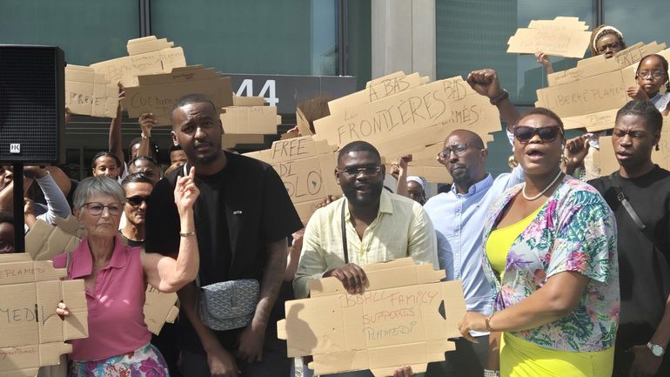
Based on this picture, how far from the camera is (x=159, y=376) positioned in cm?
340

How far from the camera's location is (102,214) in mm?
3469

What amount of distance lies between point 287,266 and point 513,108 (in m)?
1.48

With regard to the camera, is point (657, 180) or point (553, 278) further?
point (657, 180)

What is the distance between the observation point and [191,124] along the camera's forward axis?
3428 millimetres

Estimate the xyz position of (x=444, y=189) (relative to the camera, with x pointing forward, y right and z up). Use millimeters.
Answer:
(6301, 899, -7)

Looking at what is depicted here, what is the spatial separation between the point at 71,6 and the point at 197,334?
297 inches

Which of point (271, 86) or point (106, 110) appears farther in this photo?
point (271, 86)

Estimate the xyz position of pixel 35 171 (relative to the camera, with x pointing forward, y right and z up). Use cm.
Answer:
(440, -172, 10)

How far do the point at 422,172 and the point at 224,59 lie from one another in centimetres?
523

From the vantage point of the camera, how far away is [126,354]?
333 centimetres

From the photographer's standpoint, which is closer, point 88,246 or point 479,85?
point 88,246

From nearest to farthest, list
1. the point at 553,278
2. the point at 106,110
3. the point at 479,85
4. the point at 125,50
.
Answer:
the point at 553,278 < the point at 479,85 < the point at 106,110 < the point at 125,50

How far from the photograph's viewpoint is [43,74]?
355cm

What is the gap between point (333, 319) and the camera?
3.56 meters

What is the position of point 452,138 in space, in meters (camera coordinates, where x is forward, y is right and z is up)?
(4.71, 0.72, 0.31)

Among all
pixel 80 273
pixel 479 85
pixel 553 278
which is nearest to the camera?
pixel 553 278

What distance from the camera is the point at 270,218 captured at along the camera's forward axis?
3.56m

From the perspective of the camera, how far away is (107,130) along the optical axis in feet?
35.5

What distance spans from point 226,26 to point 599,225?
8.15 m

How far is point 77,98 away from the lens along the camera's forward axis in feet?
18.9

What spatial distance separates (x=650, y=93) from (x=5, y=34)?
25.1 ft

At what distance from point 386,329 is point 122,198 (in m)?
1.37
